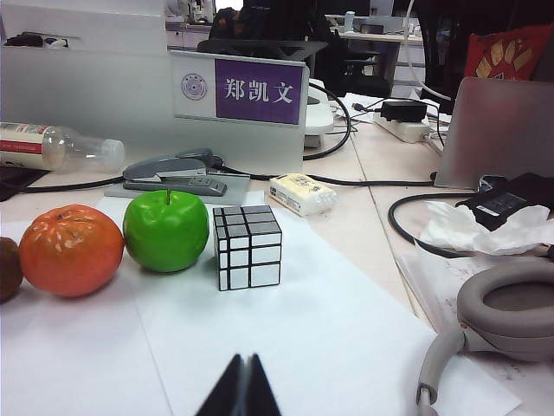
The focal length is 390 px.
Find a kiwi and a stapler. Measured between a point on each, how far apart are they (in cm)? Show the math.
Kiwi: pixel (10, 269), depth: about 32.4 cm
Stapler: pixel (182, 171), depth: about 52.5 cm
Gap across the image: about 13.3 cm
Depth gap = 52.5 - 32.4 = 20.1 cm
Total distance = sqrt(gap across the image^2 + depth gap^2) = sqrt(13.3^2 + 20.1^2) = 24.1 cm
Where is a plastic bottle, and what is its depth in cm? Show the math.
Pixel: (48, 147)
Edges: (60, 170), (63, 126)
Apparent span = sqrt((63 - 60)^2 + (170 - 126)^2) = 44 px
True span: about 6.2 cm
Distance from the camera = focal length * true span / apparent span = 390 * 6.2 / 44 = 55.0 cm
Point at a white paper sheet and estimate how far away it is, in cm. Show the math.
Pixel: (341, 348)
Edges: (11, 312), (409, 312)
Apparent span = 409 - 11 = 398 px
True span: about 33.9 cm
Distance from the camera = focal length * true span / apparent span = 390 * 33.9 / 398 = 33.2 cm
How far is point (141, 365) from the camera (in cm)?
28.8
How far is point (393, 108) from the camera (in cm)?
80.5
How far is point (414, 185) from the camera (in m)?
0.61
